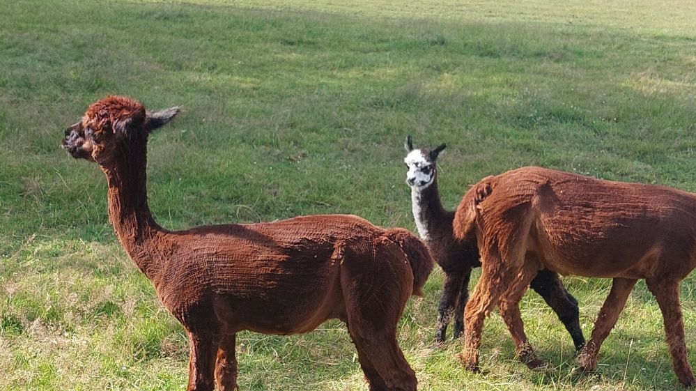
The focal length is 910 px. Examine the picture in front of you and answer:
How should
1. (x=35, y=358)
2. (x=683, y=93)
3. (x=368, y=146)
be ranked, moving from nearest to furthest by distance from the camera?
1. (x=35, y=358)
2. (x=368, y=146)
3. (x=683, y=93)

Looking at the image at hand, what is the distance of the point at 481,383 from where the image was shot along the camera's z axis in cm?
547

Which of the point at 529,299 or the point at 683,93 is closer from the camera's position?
the point at 529,299

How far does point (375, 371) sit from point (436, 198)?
6.24 feet

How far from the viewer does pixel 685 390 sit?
5.63m

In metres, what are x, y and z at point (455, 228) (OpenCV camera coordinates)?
(0.67, 0.21, 5.82)

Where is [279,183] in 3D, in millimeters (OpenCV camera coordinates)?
(-673, -115, 8772)

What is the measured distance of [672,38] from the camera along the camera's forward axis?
19925 mm

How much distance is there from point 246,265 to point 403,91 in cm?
903

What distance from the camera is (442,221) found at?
596 cm

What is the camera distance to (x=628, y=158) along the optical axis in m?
10.7

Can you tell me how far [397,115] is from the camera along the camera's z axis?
11562 mm

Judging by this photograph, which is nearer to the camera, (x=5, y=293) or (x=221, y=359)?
(x=221, y=359)

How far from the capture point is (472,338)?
5596 millimetres

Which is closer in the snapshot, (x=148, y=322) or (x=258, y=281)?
(x=258, y=281)

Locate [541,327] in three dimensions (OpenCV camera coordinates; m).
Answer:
(1.33, 0.91, 6.44)

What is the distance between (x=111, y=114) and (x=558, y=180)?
107 inches

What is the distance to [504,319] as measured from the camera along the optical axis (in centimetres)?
568

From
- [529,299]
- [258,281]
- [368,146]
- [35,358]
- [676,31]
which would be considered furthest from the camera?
[676,31]

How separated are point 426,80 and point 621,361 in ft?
27.2

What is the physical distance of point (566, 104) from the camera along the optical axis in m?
12.7

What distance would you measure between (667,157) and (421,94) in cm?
341

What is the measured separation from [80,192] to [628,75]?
1014cm
